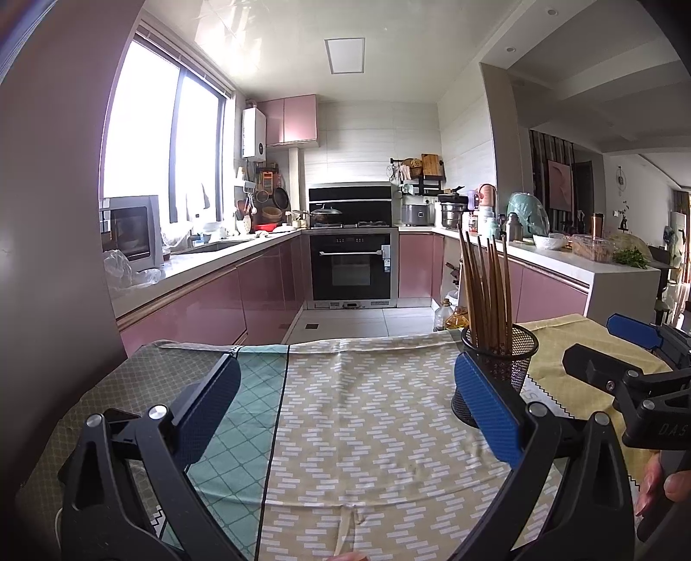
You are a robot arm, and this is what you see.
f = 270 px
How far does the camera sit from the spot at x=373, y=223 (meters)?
2.604 meters
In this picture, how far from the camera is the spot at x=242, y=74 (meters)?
1.690 meters
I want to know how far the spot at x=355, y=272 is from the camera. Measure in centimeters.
250.7 centimeters
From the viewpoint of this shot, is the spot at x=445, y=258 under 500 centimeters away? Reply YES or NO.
YES
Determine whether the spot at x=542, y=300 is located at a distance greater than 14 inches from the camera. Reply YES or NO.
YES
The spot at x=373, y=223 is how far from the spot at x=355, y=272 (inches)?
20.9 inches
